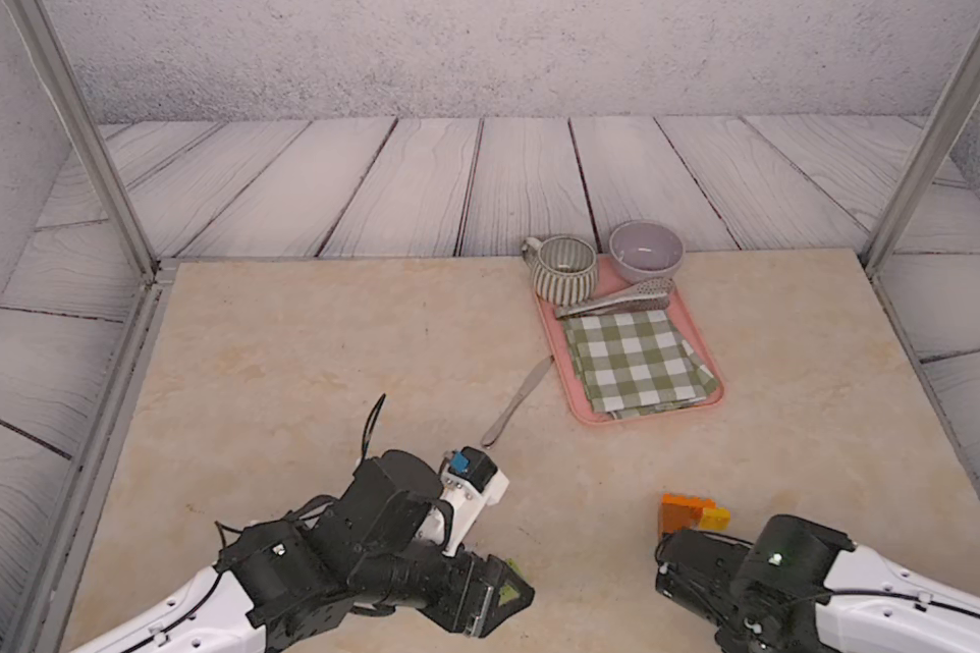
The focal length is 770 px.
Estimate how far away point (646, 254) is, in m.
1.204
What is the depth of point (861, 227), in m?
1.231
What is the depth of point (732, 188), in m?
1.182
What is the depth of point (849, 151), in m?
1.125
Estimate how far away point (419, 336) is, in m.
1.149
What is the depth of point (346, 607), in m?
0.569
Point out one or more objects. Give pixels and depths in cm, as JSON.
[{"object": "metal tongs", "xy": [636, 297], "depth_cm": 112.6}, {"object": "ribbed grey cup", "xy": [564, 269], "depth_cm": 112.9}, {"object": "purple bowl", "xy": [642, 252], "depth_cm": 120.5}]
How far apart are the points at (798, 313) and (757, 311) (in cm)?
6.1
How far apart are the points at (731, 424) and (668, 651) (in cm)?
32.5
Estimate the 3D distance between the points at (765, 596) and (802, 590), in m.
0.028
